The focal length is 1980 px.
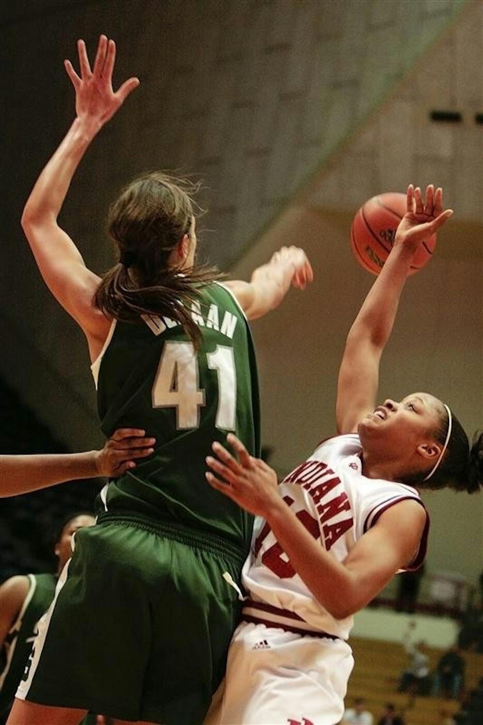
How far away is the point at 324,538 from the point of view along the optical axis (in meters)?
4.49

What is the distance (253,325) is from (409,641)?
4.00m

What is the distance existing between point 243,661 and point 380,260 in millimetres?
2576

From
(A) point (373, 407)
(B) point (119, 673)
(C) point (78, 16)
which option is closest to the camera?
(B) point (119, 673)

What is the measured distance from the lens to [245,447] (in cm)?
465

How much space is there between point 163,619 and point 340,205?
12881 millimetres

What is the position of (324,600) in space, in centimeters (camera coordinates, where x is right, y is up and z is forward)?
(17, -48, 404)

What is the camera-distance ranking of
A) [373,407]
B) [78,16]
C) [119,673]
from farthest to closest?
[78,16] > [373,407] > [119,673]

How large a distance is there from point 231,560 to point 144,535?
10.4 inches

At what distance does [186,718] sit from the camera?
428 cm

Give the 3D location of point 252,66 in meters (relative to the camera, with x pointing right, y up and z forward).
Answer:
(0.10, 2.48, 16.64)

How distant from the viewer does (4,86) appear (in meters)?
17.7

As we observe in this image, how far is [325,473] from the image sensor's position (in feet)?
15.5

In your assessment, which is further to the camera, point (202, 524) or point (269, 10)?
point (269, 10)

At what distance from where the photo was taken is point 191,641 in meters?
4.34

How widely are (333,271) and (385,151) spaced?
1.38 metres

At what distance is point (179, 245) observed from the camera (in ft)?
15.4

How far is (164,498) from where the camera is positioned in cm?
440

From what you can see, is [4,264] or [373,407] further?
[4,264]

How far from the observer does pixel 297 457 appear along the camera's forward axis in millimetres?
18309

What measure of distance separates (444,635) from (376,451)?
15172 millimetres

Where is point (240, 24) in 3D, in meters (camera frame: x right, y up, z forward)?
(-0.01, 2.77, 16.28)
